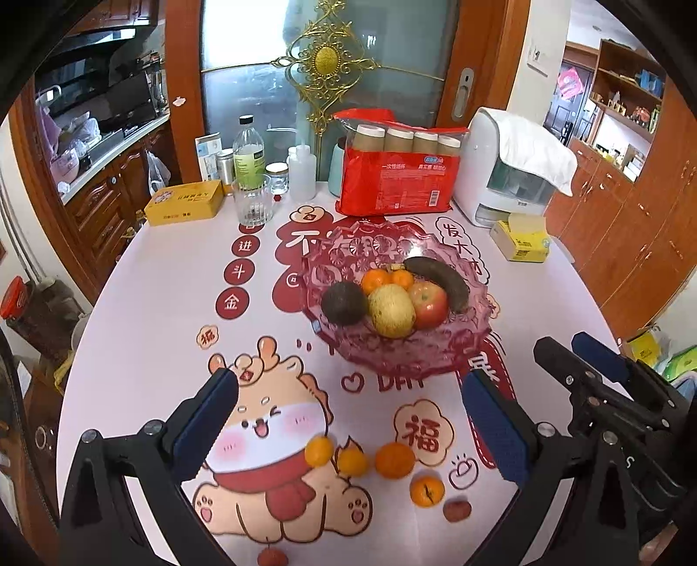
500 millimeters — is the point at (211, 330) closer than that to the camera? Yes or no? yes
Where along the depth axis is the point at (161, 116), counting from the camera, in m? 1.308
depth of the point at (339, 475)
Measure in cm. 25.4
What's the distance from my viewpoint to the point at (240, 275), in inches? 16.8
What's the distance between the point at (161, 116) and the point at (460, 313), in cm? 228.1
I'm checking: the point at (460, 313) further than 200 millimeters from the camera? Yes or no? yes
